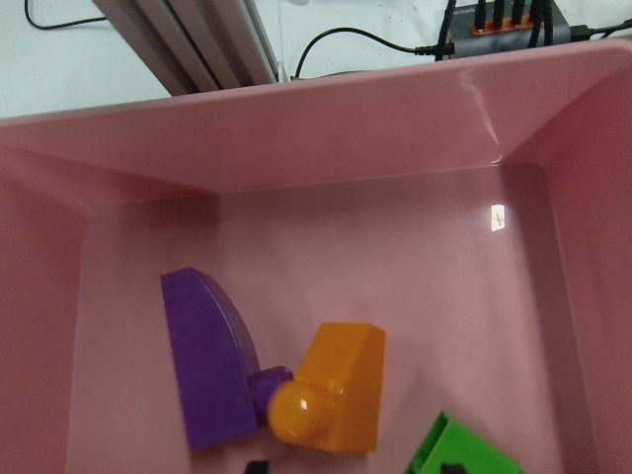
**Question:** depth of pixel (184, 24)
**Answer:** 21.7cm

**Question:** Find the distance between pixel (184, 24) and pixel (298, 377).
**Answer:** 18.0cm

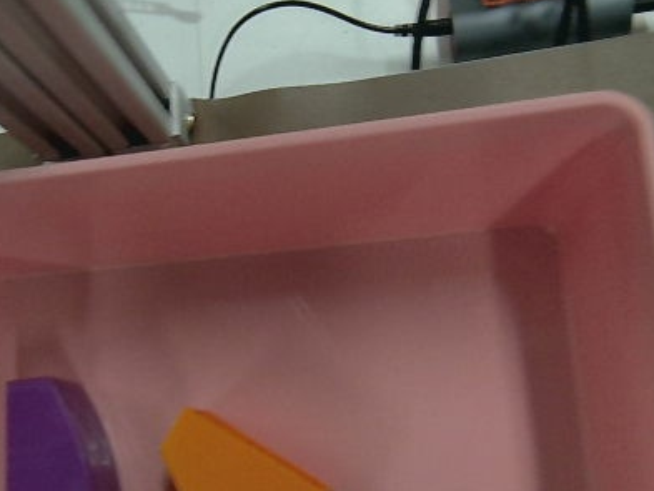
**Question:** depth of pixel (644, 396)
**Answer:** 23.8cm

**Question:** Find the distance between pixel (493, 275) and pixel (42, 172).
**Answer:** 18.2cm

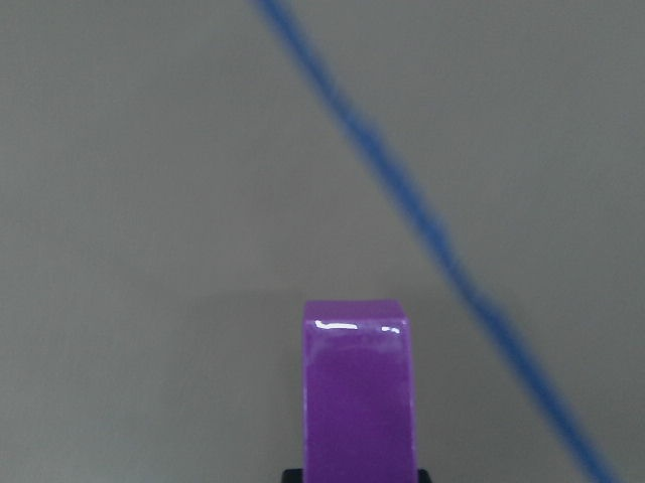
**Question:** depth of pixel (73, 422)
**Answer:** 17.9cm

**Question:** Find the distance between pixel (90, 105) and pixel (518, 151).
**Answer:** 16.4cm

